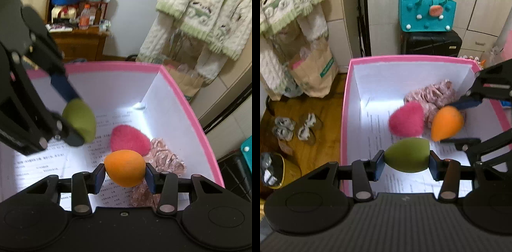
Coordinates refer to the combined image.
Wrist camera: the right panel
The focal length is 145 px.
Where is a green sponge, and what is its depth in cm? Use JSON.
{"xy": [407, 155], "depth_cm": 13.8}
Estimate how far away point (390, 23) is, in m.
0.778
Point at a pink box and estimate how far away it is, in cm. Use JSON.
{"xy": [344, 120], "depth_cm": 14.6}
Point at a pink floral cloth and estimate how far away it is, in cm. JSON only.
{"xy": [432, 95], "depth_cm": 24.1}
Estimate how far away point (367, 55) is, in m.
1.012
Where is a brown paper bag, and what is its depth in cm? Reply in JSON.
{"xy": [313, 73], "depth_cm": 73.7}
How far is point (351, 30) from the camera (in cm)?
91.3
